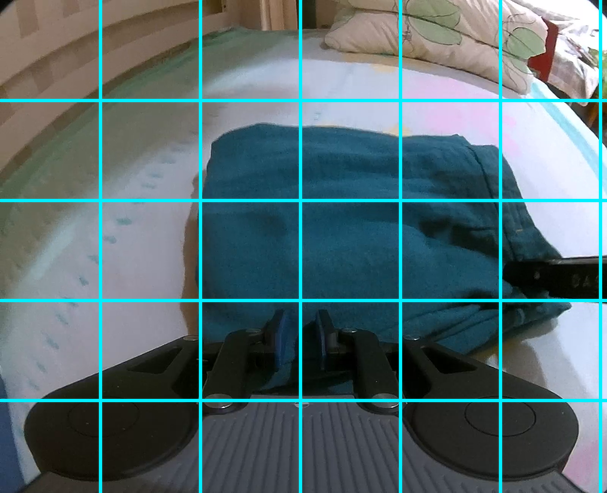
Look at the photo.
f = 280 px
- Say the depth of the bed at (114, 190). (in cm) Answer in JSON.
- {"estimate_cm": 28.5}
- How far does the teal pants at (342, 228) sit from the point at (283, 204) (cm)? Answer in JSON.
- {"estimate_cm": 4.0}
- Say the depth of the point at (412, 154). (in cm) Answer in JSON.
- {"estimate_cm": 19.9}
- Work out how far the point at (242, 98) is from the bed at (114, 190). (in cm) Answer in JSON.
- {"estimate_cm": 25.8}
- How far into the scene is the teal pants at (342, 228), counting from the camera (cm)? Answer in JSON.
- {"estimate_cm": 17.0}
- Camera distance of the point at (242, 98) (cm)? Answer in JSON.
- {"estimate_cm": 41.5}
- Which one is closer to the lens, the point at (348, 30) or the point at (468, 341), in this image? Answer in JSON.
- {"estimate": "point at (468, 341)"}
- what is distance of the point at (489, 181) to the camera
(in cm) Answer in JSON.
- {"estimate_cm": 18.4}
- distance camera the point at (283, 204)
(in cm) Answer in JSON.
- {"estimate_cm": 17.9}
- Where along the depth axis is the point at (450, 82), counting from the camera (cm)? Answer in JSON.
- {"estimate_cm": 45.8}
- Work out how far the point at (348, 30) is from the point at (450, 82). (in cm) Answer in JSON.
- {"estimate_cm": 29.5}
